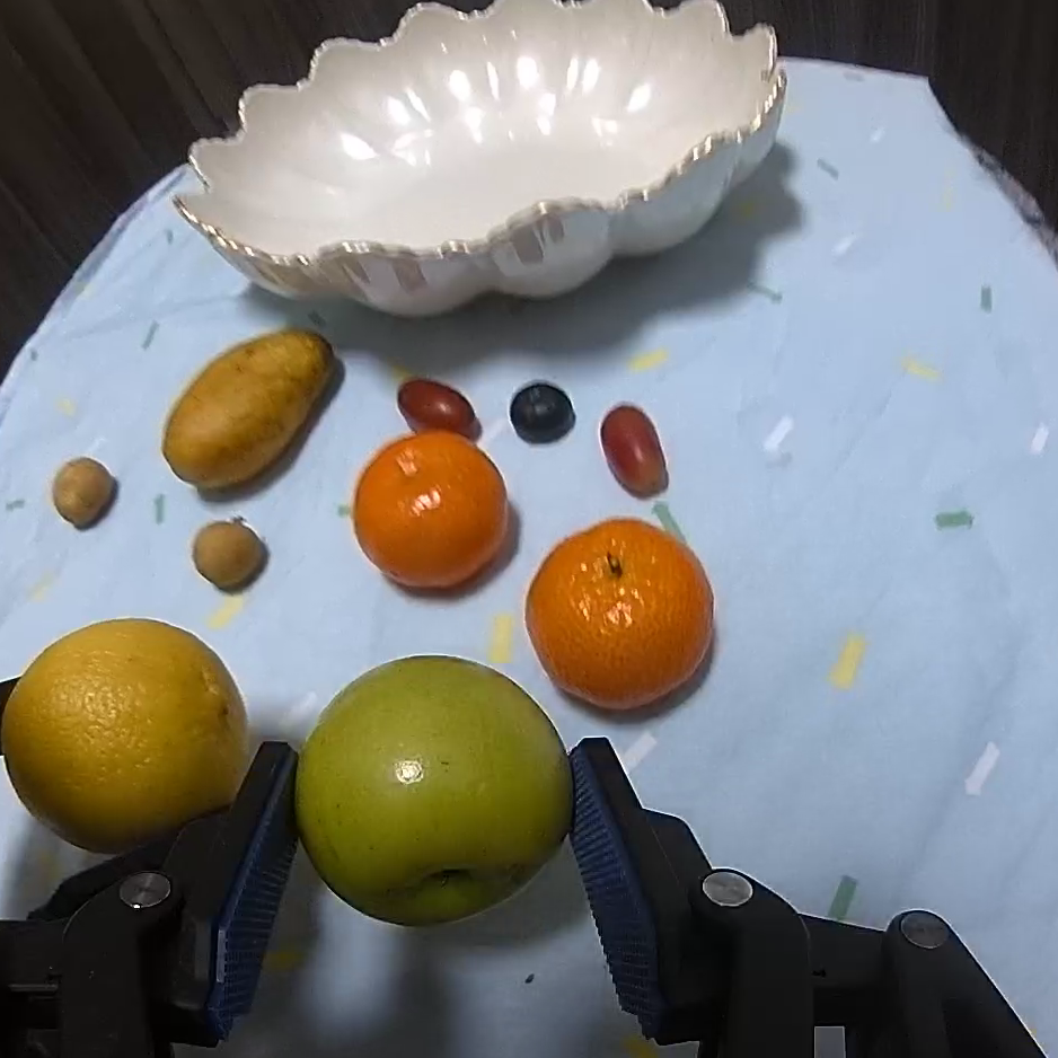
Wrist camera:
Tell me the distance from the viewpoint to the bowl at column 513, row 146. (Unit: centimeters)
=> 33.1 cm
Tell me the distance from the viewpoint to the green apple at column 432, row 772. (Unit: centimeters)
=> 10.1 cm
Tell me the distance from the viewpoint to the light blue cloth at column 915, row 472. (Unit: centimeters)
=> 17.5 cm
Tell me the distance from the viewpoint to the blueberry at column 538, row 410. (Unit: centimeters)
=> 22.2 cm
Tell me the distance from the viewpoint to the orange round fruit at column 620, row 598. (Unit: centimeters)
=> 15.4 cm
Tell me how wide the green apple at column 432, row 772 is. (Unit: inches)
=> 1.8 in
